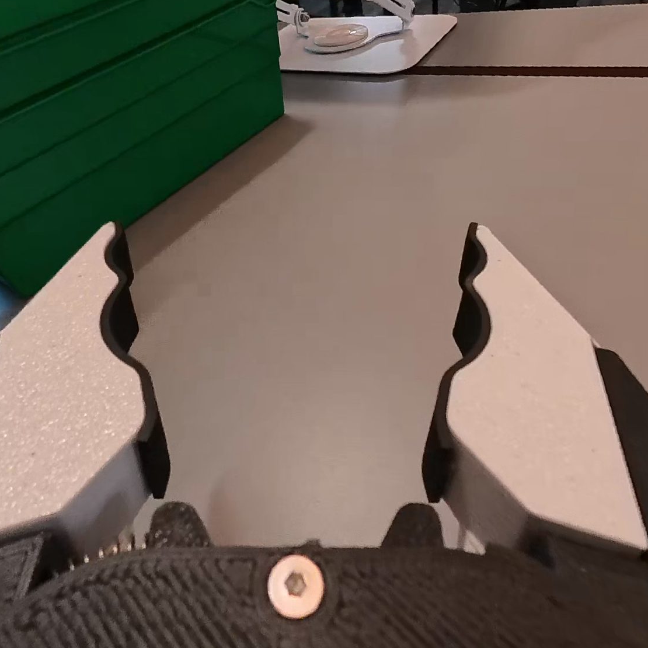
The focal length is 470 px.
**Question:** How much distance separates the camera from the table @ [524, 214]? Measure in m.
**Answer:** 0.268 m

**Question:** Distance of the spot at [261, 81] from camera < 0.3 m?
**Answer:** no

**Question:** Is distance camera to the spot at [525, 75] smaller than 0.5 m?
**Answer:** yes

**Question:** Where along the depth axis is the spot at [54, 188], counting from the camera? Measure in m.
**Answer:** 0.263 m

**Question:** distance camera the spot at [251, 99]
Measure in m.
**Answer:** 0.361 m

**Question:** Which is more close to camera, the spot at [16, 295] or the spot at [347, 473]?
**Answer:** the spot at [347, 473]

